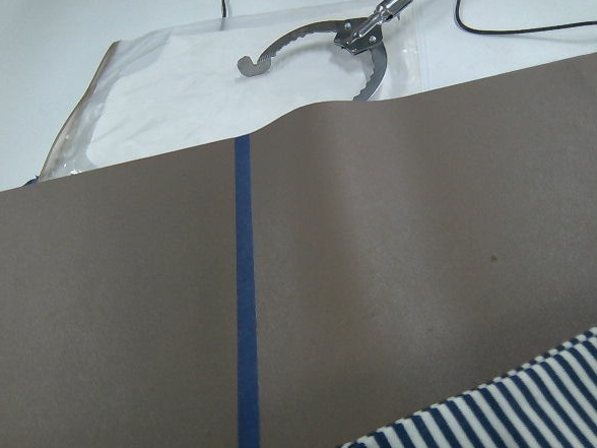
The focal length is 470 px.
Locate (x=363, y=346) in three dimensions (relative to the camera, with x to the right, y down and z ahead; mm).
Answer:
(29, 55, 212)

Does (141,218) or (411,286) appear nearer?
(411,286)

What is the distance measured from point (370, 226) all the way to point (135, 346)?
135 mm

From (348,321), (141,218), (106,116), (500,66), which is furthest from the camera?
(106,116)

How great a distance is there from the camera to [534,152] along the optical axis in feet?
0.803

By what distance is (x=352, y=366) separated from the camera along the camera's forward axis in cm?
20.8

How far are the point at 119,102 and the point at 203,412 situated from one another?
40.1 cm

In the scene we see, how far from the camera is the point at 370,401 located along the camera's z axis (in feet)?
0.652

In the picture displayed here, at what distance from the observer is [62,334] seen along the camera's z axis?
25.4cm

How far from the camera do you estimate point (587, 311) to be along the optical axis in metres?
0.197

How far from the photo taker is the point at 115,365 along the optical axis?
0.237 m

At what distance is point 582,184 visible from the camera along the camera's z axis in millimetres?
229

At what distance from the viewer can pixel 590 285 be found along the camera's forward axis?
202mm

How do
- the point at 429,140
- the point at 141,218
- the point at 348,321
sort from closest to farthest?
the point at 348,321
the point at 429,140
the point at 141,218

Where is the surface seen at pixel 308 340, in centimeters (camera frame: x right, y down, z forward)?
(0.5, 5.4, 21.9)

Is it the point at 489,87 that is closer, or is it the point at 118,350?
the point at 118,350

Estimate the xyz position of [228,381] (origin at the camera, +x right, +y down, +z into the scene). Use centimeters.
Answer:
(-3.2, 7.3, 21.8)

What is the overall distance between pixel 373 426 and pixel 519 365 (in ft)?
0.213

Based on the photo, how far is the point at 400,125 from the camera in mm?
276

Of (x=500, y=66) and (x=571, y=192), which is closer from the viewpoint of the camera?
(x=571, y=192)

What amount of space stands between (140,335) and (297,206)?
107mm

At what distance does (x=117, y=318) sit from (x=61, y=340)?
0.033 m

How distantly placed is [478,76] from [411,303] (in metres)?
0.295
